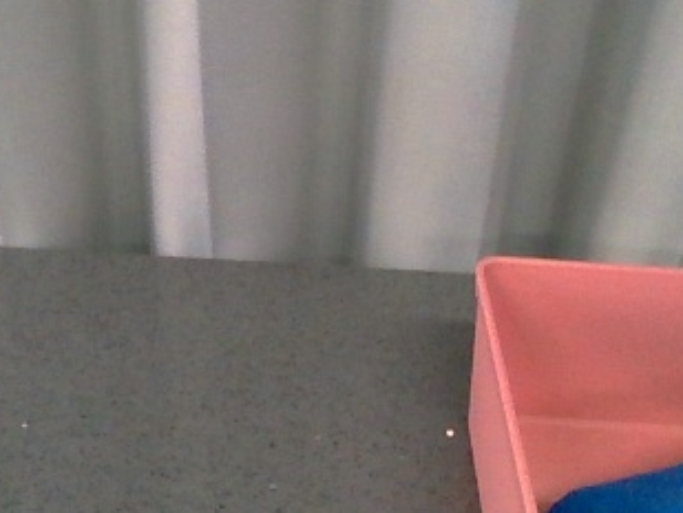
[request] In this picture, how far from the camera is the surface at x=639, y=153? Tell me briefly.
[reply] It's about 0.611 metres away.
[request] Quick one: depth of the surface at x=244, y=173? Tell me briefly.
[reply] It's about 0.628 metres away.
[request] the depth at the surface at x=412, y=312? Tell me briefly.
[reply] Looks like 0.617 metres.
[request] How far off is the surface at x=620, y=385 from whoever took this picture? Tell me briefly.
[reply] Looks like 0.521 metres.
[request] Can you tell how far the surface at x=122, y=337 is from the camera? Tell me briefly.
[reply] I'd estimate 0.571 metres.
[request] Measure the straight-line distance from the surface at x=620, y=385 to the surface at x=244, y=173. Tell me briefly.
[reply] About 0.284 metres apart.
